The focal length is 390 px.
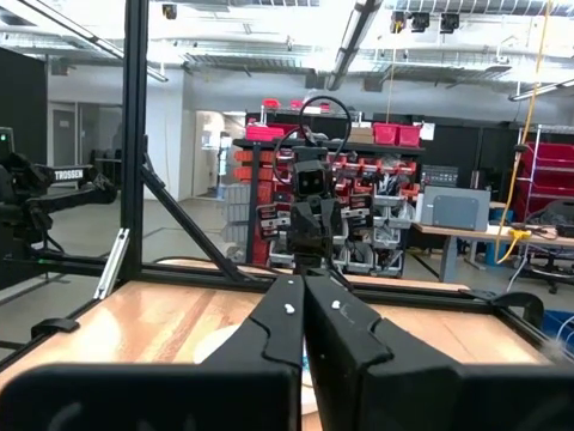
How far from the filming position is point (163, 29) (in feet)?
14.102

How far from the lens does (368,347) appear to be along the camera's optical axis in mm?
65

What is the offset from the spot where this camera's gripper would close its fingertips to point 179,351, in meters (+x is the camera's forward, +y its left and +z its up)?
(0.397, 0.146, -0.160)

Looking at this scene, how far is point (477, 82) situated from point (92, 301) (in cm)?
485.5

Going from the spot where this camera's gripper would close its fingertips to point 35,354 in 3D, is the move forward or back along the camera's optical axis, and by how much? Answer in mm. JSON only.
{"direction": "forward", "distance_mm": 350}

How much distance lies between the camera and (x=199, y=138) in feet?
15.742

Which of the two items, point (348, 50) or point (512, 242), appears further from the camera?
point (348, 50)

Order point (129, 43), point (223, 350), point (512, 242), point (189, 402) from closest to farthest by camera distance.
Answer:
point (189, 402) → point (223, 350) → point (129, 43) → point (512, 242)

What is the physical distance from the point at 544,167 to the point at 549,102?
58.36 inches

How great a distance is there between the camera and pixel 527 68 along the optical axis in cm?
436.5

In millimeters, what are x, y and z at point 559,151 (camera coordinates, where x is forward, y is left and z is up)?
(3644, -2450, 577)

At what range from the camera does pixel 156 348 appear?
50.7 centimetres

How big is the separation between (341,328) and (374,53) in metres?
4.930

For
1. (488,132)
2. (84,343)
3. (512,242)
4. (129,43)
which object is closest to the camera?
(84,343)

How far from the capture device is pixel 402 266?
229.4cm

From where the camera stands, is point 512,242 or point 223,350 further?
point 512,242

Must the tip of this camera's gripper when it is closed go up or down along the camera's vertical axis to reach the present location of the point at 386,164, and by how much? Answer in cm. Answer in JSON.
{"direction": "up", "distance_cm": 29.4}

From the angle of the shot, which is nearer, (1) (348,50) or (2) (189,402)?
(2) (189,402)

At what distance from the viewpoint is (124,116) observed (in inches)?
27.98

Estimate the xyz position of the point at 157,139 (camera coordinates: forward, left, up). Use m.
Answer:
(4.759, 1.612, 0.940)

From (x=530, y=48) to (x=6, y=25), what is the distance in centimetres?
550.8

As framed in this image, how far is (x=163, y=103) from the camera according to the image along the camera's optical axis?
4.737m

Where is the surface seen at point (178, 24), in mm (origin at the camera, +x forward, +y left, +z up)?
(4294, 1214, 2132)

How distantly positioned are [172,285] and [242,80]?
440.6 centimetres

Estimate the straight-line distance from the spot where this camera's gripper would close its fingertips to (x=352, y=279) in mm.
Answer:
759

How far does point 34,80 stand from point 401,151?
2544 millimetres

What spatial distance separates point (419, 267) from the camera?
11.628 feet
